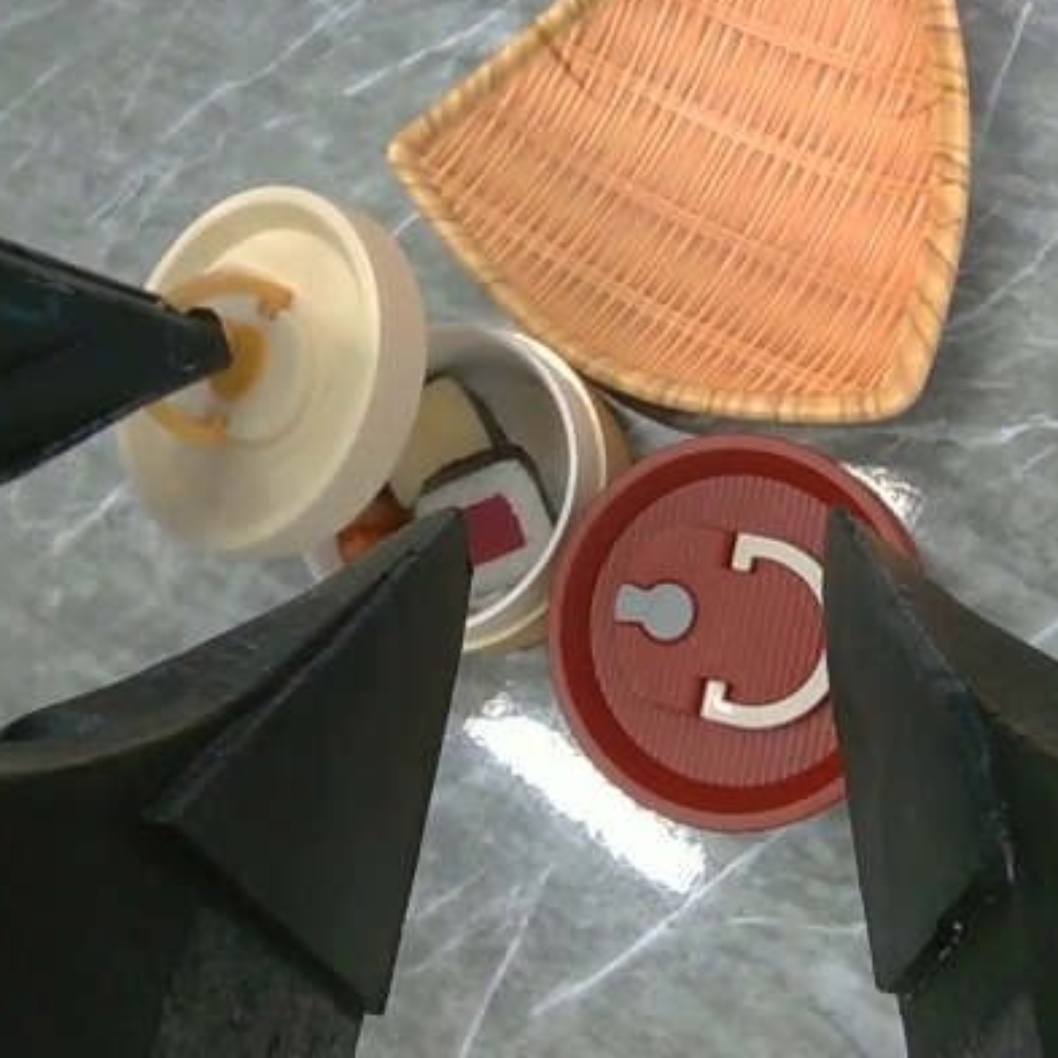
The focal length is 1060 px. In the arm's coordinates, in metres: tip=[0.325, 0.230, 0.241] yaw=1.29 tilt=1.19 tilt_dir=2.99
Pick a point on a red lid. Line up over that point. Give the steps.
Red lid: pixel (685, 607)
Going straight down, the gripper lands at: (873, 647)
Offset right in the image ≈ -0.046 m
Offset up in the image ≈ 0.009 m
Image right, in the arm's axes = (cos(yaw), sin(yaw)) = (cos(1.29), sin(1.29)) = (0.277, 0.961)
Image up, in the arm's axes = (-sin(yaw), cos(yaw)) = (-0.961, 0.277)
Move = offset right × image right + offset up × image up = -0.046 × (0.277, 0.961) + 0.009 × (-0.961, 0.277) = (-0.021, -0.042) m
Goal = tip + move = (0.325, 0.230) + (-0.021, -0.042) = (0.304, 0.188) m
Length of the move = √((-0.021)² + (-0.042)²) = 0.047 m
Lined up before the move (within 0.02 m)? 0.047 ≥ 0.02, so no
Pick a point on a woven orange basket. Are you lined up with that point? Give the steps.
Woven orange basket: pixel (701, 181)
Going straight down, the gripper lands at: (873, 647)
Offset right in the image ≈ -0.057 m
Offset up in the image ≈ 0.178 m
Image right, in the arm's axes = (cos(yaw), sin(yaw)) = (cos(1.29), sin(1.29)) = (0.277, 0.961)
Image up, in the arm's axes = (-sin(yaw), cos(yaw)) = (-0.961, 0.277)
Move = offset right × image right + offset up × image up = -0.057 × (0.277, 0.961) + 0.178 × (-0.961, 0.277) = (-0.187, -0.005) m
Goal = tip + move = (0.325, 0.230) + (-0.187, -0.005) = (0.138, 0.225) m
Length of the move = √((-0.187)² + (-0.005)²) = 0.187 m
Lined up (within 0.02 m)? 0.187 ≥ 0.02, so no
